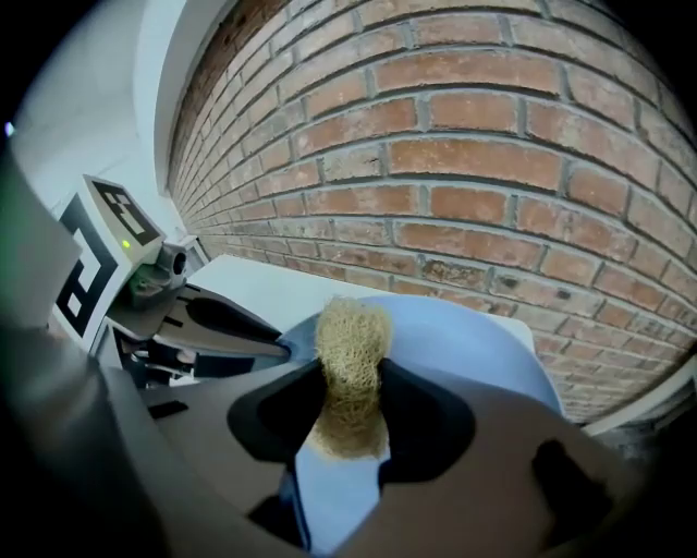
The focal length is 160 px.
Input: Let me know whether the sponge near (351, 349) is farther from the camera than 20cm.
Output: no
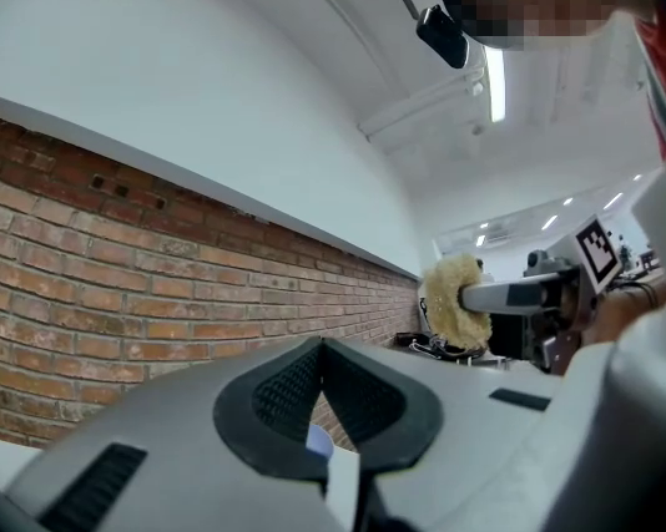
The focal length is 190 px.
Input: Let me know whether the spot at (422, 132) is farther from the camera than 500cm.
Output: no
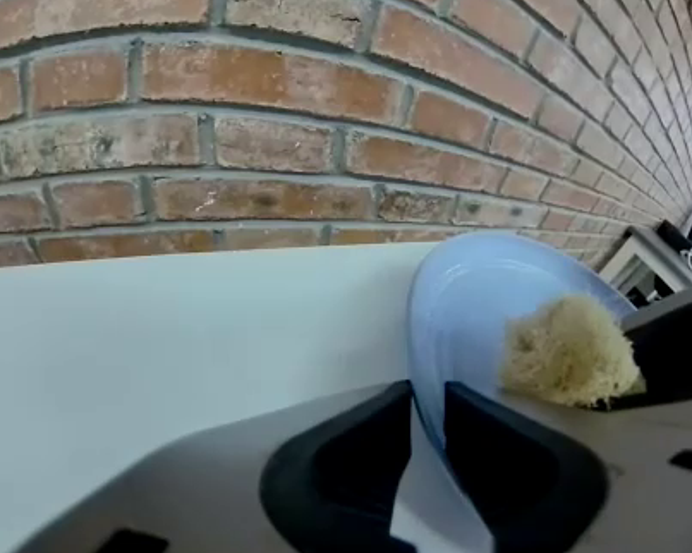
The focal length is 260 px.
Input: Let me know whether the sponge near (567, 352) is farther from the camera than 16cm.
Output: no
